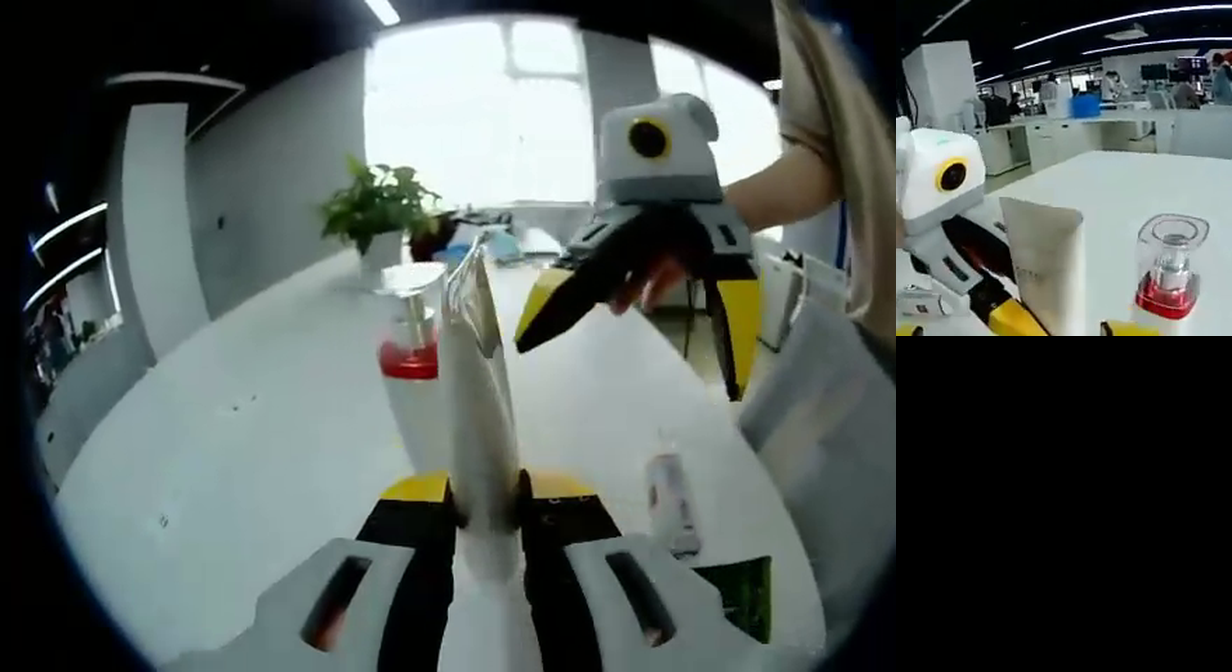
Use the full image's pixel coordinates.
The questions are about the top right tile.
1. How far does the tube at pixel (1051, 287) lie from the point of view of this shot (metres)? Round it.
0.14 m
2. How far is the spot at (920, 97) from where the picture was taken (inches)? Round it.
165 in
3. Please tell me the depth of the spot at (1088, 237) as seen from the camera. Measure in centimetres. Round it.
47 cm
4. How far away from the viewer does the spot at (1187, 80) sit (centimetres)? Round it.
431 cm
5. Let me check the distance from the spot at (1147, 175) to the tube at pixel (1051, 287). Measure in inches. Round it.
27 in
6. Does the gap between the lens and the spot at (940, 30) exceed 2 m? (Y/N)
Y
